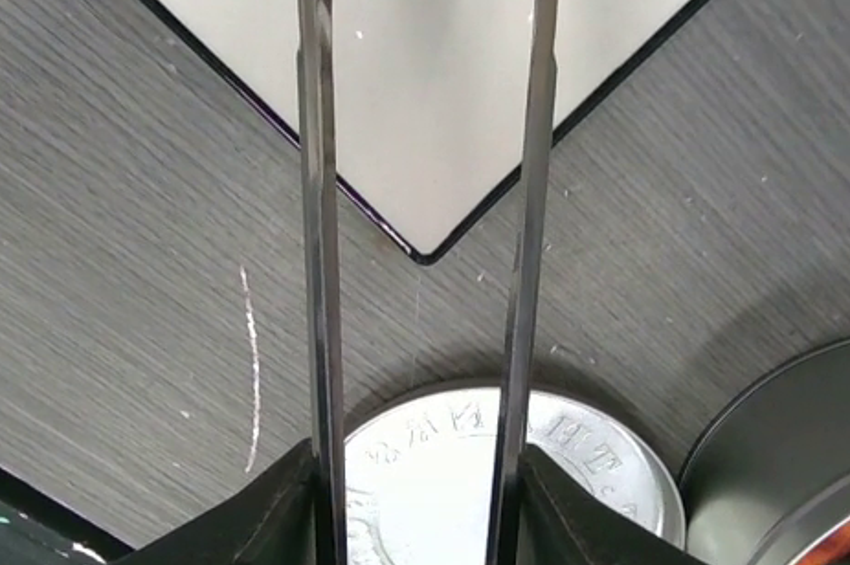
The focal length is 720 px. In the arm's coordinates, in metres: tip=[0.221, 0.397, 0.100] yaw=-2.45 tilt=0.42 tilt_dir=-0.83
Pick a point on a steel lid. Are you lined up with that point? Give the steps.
Steel lid: at (421, 457)
Where the gripper would land: (428, 304)
Offset right in the image: about -0.002 m
Offset up in the image: about -0.057 m
Image right, in the arm's axes = (cos(yaw), sin(yaw)) = (cos(-2.45), sin(-2.45)) = (-0.770, -0.638)
Image up, in the arm's axes = (-sin(yaw), cos(yaw)) = (0.638, -0.770)
Move = offset right * image right + offset up * image up = -0.002 * (-0.770, -0.638) + (-0.057) * (0.638, -0.770) = (-0.035, 0.045) m
Target = tip + move = (0.221, 0.397) + (-0.035, 0.045) = (0.186, 0.442) m
Distance to move = sqrt((-0.035)^2 + 0.045^2) = 0.057 m
Lined up (within 0.02 m)? 0.057 >= 0.02, so no
